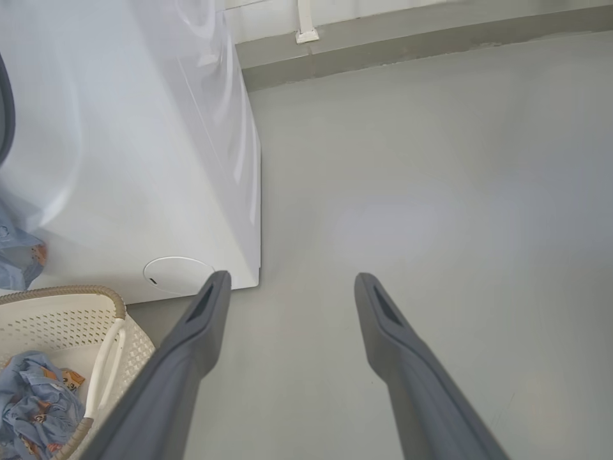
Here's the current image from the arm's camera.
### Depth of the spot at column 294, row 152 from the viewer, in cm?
Approximately 75.5 centimeters.

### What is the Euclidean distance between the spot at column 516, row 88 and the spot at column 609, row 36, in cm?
Around 43.4 centimeters.

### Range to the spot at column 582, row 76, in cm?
80.1 centimeters from the camera.

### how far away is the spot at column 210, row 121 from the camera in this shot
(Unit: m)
The depth is 0.356 meters.

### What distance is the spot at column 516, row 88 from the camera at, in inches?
It's roughly 31.7 inches from the lens.

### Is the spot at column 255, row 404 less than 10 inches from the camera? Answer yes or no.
no

